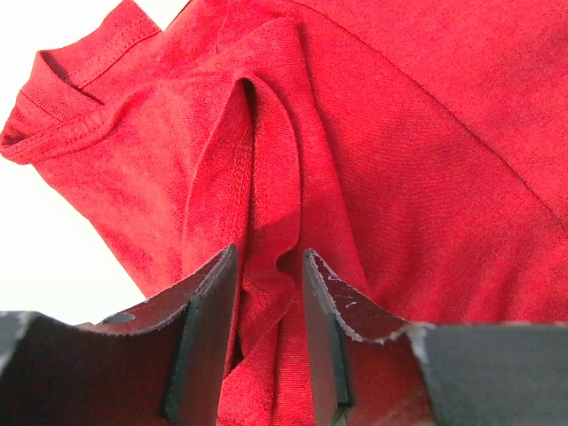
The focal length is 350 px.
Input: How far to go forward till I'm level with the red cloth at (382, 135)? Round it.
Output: 2 in
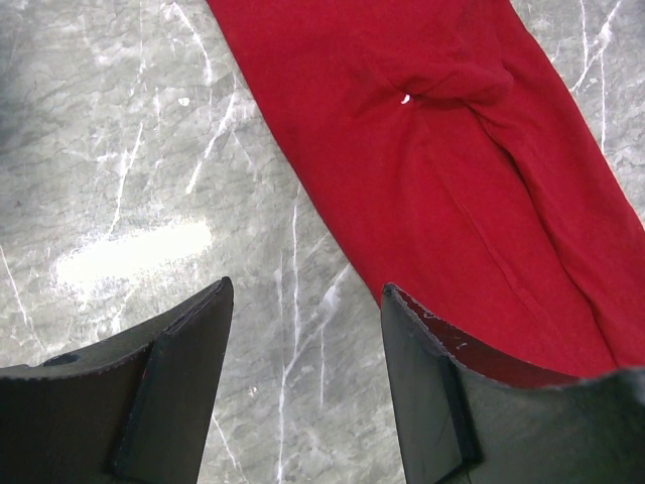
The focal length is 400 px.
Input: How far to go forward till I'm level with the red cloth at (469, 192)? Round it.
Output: 6 in
